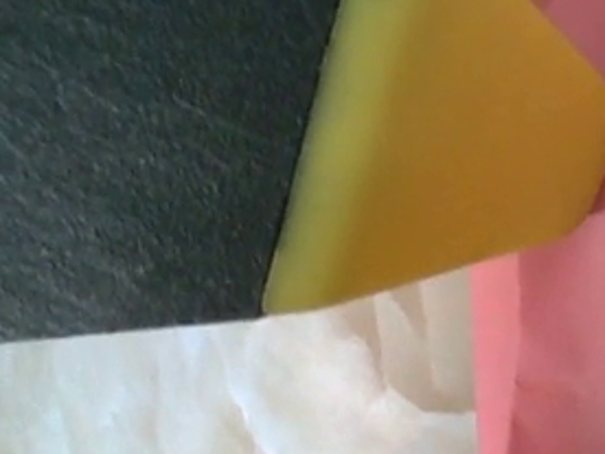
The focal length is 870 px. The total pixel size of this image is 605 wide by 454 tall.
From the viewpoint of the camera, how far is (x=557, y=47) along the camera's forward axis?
77mm

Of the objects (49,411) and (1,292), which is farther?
(49,411)

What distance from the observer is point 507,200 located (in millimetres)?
82

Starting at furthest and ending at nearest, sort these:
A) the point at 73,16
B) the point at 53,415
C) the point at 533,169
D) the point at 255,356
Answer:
the point at 53,415 > the point at 255,356 > the point at 533,169 > the point at 73,16

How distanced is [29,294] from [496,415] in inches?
2.47

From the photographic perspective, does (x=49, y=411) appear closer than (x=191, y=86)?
No

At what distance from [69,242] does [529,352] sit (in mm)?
60

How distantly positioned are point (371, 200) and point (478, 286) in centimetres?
4.5

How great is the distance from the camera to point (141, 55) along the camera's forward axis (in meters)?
0.062

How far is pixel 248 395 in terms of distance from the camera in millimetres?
148

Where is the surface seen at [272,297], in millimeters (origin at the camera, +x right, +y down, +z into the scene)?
(-2, 6, 71)

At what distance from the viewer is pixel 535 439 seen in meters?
0.101

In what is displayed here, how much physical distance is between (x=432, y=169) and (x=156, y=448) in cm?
11.5

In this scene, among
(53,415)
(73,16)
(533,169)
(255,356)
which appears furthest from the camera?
(53,415)

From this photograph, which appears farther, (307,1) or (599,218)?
(599,218)

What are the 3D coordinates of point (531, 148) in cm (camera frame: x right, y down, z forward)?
(2.2, -0.8, 8.1)

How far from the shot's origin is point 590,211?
0.096 m

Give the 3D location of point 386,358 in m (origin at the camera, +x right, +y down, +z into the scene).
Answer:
(0.012, 0.019, 0.122)

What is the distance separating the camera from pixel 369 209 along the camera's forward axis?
70 mm

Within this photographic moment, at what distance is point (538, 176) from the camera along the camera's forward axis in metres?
0.083

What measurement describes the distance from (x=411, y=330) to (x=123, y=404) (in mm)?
83

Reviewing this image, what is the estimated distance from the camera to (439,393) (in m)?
0.114
